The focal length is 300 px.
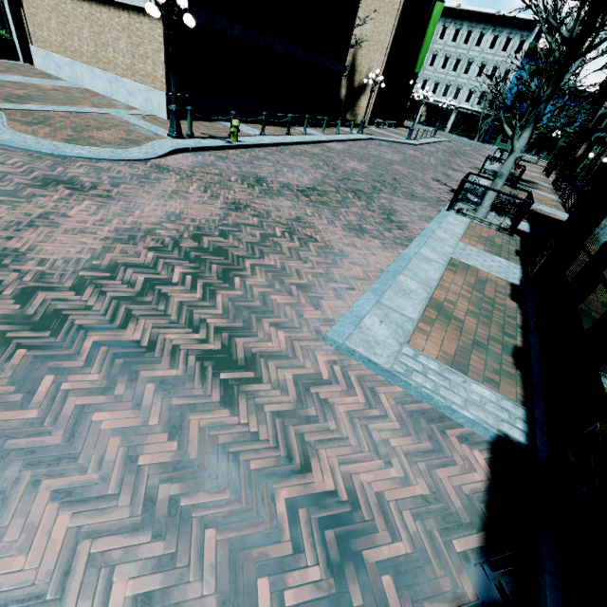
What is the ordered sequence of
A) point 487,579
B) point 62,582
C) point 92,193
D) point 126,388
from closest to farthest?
1. point 62,582
2. point 487,579
3. point 126,388
4. point 92,193

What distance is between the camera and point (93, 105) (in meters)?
11.1

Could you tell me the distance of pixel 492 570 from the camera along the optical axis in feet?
7.58

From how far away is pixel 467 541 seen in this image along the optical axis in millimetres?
2430

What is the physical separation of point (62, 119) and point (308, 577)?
1208 centimetres

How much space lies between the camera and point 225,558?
80.3 inches

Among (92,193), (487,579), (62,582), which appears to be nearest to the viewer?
(62,582)

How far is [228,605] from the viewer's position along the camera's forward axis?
187 cm

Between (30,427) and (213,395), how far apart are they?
141 cm

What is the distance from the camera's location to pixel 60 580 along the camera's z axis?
1.80 m

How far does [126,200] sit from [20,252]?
231cm

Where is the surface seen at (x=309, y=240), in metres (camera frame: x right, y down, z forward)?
(0.13, -1.29, 6.23)

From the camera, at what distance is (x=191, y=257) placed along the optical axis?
4.81 m

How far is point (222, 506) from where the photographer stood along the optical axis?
2264 mm

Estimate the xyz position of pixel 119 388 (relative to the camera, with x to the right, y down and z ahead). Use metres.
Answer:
(-1.72, 0.79, 2.83)

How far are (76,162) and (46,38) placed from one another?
12.7m

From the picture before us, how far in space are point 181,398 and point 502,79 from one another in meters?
55.2

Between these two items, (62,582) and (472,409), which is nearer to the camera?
(62,582)

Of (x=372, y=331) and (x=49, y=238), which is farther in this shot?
(x=49, y=238)

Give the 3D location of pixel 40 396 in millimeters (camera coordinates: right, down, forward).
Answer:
(-2266, 804, 2613)

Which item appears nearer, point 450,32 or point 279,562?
point 279,562

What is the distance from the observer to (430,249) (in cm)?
683

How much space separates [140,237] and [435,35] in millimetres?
55967
